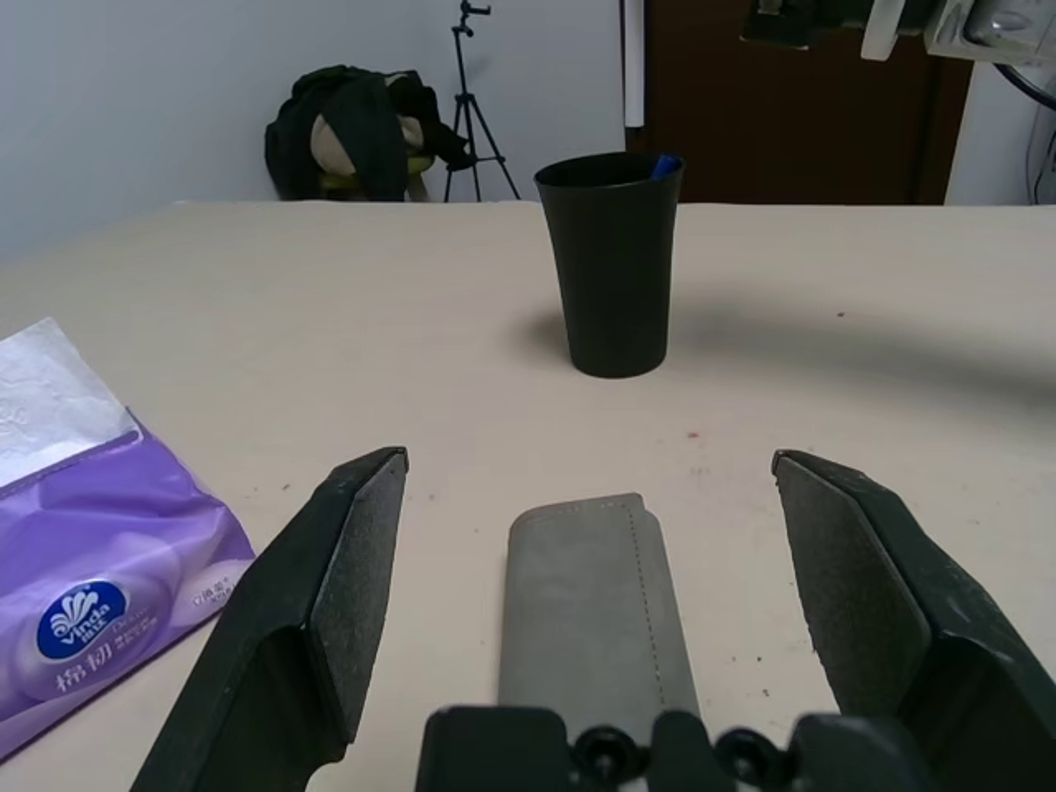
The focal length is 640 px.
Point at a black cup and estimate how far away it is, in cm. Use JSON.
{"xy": [614, 264], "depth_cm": 34.1}
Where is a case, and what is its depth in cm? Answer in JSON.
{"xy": [593, 611], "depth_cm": 20.4}
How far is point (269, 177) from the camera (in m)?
1.678
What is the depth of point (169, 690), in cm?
23.2
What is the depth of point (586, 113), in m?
2.162
